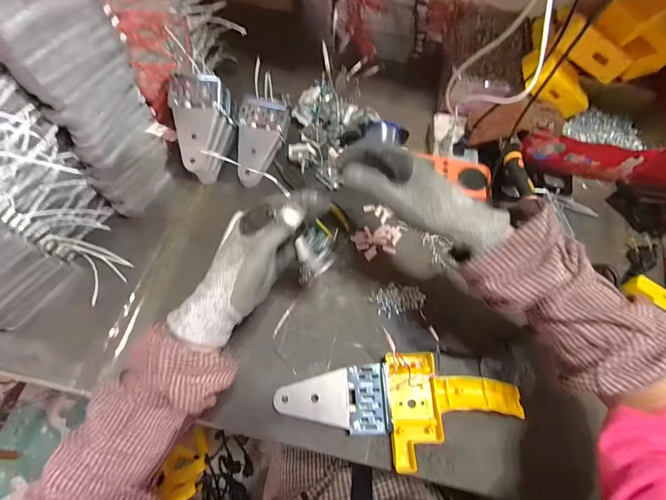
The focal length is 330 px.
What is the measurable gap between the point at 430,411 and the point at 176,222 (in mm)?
449

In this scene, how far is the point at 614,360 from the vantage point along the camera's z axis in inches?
10.51

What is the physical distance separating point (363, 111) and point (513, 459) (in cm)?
55.1

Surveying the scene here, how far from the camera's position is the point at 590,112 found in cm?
59.3

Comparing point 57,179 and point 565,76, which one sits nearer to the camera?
point 57,179

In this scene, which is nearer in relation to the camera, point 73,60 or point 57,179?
point 73,60

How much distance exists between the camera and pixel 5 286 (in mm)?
399

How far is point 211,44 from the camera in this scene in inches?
23.78

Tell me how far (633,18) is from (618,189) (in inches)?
10.37

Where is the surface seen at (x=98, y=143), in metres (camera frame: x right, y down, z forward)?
(-0.284, -0.129, 0.404)

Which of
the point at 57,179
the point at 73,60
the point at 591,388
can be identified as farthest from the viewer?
the point at 57,179

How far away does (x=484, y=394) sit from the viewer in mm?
408

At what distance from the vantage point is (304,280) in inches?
19.04

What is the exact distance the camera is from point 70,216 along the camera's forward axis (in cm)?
44.5

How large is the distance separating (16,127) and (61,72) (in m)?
0.072

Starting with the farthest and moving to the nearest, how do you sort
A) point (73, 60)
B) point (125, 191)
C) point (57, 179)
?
point (125, 191) → point (57, 179) → point (73, 60)

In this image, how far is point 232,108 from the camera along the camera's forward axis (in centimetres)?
54.3

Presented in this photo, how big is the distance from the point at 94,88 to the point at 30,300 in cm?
28.4

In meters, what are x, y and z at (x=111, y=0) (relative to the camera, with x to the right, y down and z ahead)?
(-0.257, -0.289, 0.387)

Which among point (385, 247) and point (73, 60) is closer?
point (73, 60)

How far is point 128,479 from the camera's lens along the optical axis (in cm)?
29.1

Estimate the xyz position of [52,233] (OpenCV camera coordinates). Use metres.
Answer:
(-0.375, -0.022, 0.447)

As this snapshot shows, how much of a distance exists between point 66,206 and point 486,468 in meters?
0.619
